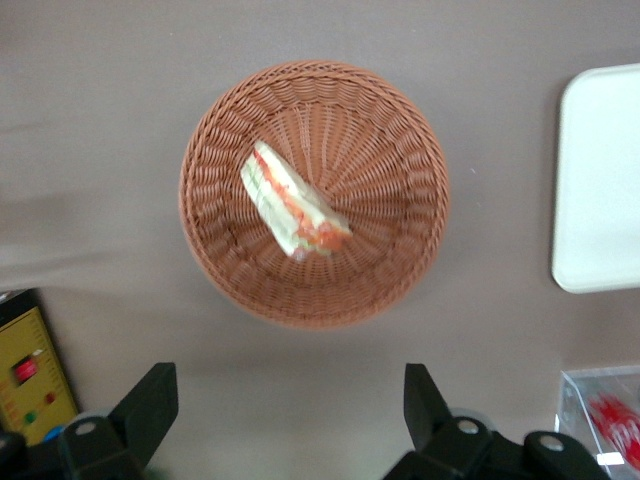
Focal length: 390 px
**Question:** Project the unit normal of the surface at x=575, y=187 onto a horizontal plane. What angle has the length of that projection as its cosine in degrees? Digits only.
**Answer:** 90

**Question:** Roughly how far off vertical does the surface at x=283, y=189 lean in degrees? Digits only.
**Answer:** 37

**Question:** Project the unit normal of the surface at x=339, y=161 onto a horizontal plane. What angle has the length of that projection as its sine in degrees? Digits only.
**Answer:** 5

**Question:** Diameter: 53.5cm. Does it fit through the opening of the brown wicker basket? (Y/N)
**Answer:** N

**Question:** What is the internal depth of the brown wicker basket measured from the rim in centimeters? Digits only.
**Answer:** 4.5

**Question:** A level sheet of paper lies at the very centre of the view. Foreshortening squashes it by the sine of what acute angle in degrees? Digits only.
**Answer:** 75

